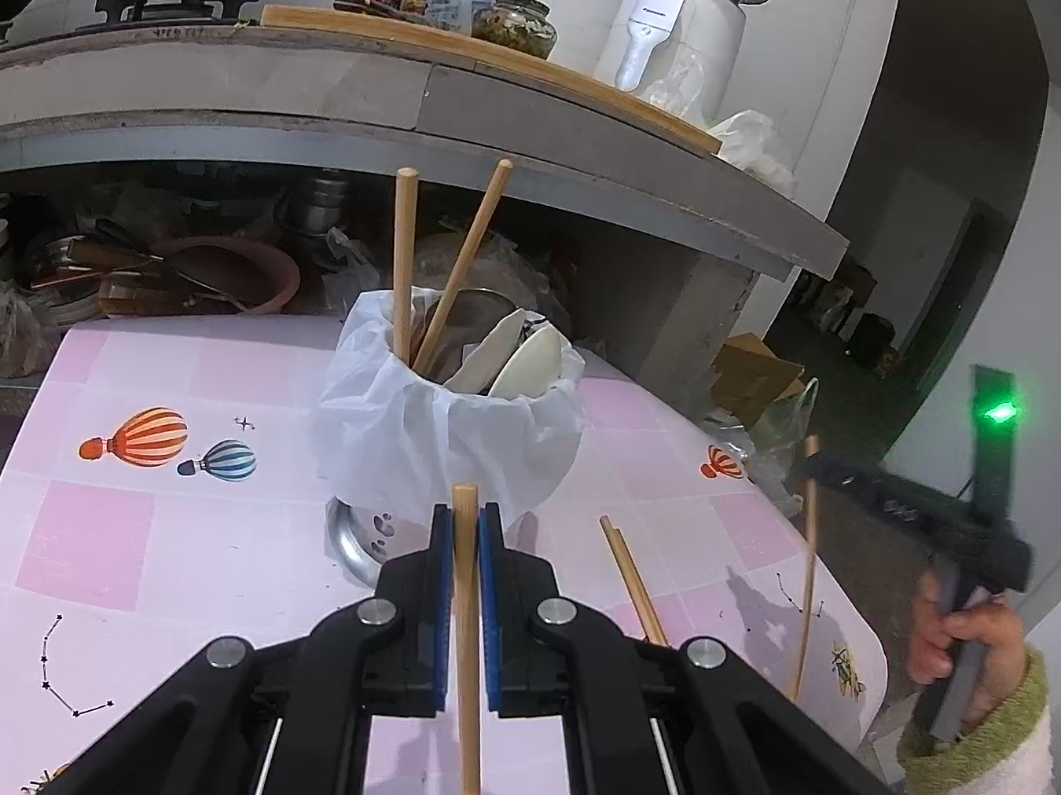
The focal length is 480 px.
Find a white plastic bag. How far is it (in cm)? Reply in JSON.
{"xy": [390, 437], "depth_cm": 21.1}
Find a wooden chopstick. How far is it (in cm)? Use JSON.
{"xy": [504, 168], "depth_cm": 18.0}
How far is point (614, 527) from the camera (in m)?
0.388
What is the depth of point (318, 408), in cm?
22.3
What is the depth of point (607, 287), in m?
0.705
